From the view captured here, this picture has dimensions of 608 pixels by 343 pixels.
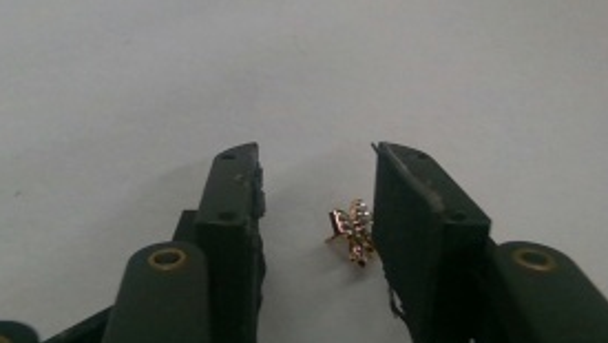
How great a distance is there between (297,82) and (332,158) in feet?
0.087

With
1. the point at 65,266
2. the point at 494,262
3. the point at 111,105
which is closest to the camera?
the point at 494,262

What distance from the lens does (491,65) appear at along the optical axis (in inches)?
6.01

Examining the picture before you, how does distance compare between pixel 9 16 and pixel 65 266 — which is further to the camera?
pixel 9 16

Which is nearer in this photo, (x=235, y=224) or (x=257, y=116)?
(x=235, y=224)

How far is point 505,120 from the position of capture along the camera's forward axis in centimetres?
14.3

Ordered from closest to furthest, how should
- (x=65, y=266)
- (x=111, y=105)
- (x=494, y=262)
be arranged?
(x=494, y=262) < (x=65, y=266) < (x=111, y=105)

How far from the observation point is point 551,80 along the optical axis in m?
0.153

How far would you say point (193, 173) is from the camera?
12.1cm

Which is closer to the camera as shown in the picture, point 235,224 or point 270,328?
point 235,224

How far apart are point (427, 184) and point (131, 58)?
0.096 metres

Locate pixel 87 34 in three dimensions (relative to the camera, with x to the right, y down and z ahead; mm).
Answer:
(-64, -41, 138)

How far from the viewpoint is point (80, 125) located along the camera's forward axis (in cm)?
12.3

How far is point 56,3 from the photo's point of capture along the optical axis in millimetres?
143

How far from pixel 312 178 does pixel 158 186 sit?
3.9 cm

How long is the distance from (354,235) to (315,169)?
20 mm

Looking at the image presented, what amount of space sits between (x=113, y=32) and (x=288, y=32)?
53 mm

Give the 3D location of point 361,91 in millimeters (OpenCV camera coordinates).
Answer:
(16, -23, 141)

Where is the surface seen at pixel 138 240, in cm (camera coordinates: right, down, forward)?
(-3.9, 1.6, 11.0)

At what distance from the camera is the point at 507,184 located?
0.433 feet

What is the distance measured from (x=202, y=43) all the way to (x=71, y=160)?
5.1 centimetres

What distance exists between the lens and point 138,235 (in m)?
0.111

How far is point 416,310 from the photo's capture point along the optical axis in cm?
7.8
